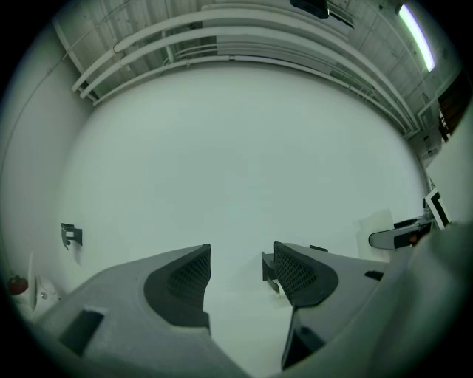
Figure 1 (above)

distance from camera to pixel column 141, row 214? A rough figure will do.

~33 centimeters

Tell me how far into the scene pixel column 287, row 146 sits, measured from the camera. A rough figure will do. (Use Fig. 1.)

~41 centimeters

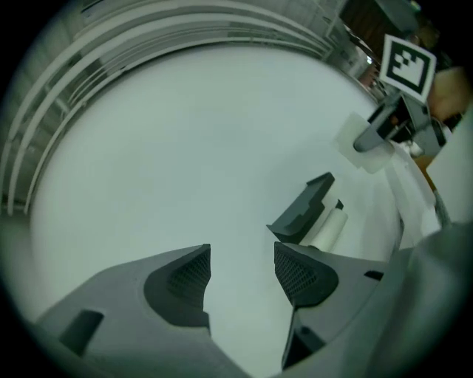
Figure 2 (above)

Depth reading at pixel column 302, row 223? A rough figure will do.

~14 centimeters

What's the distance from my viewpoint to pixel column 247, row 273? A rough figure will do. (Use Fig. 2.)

~21 centimeters

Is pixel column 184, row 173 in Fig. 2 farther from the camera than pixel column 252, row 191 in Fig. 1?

no

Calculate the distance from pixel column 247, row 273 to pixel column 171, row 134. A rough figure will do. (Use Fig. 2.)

~41 centimeters

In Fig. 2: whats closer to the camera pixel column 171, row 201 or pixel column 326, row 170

pixel column 171, row 201

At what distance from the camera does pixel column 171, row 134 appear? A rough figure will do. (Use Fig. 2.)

~27 centimeters

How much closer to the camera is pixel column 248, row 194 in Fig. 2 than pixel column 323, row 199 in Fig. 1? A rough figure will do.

10 centimeters

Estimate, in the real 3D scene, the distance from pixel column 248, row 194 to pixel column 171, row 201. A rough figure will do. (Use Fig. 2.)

~18 centimeters

